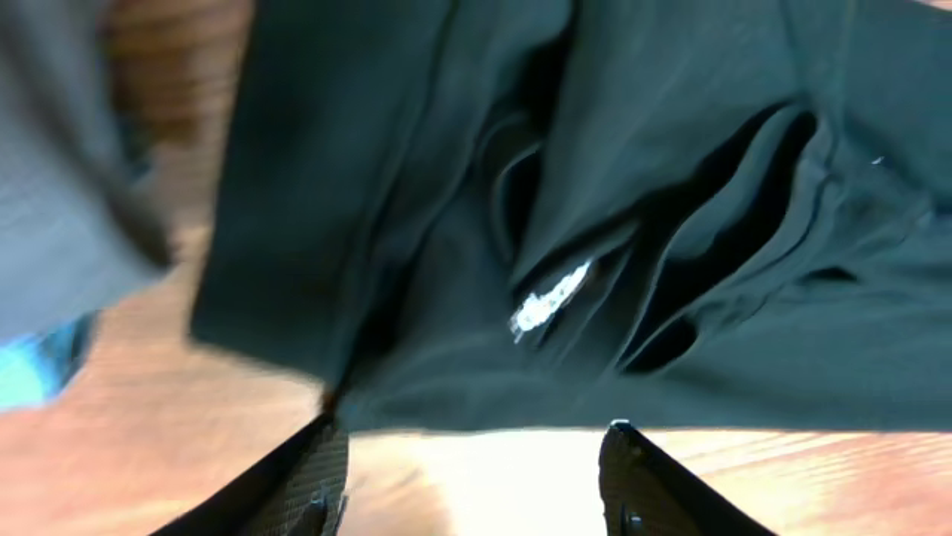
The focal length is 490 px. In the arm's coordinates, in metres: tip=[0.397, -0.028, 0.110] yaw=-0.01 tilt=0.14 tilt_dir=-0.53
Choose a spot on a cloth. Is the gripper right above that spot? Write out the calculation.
Cloth: at (689, 146)
Spot straight below the gripper: (442, 214)
Gap right in the picture ≈ 0.100 m
Gap up in the picture ≈ 0.024 m
Picture right, in the arm's axes = (cos(yaw), sin(yaw)) = (cos(-0.01), sin(-0.01)) = (1.000, -0.010)
Picture up, in the arm's axes = (-sin(yaw), cos(yaw)) = (0.010, 1.000)
Move = gap right × picture right + gap up × picture up = 0.100 × (1.000, -0.010) + 0.024 × (0.010, 1.000) = (0.100, 0.023) m
Target = tip + move = (0.397, -0.028) + (0.100, 0.023) = (0.497, -0.005) m
Length of the move = √(0.100² + 0.023²) = 0.103 m
Lined up (within 0.02 m)? 0.103 ≥ 0.02, so no
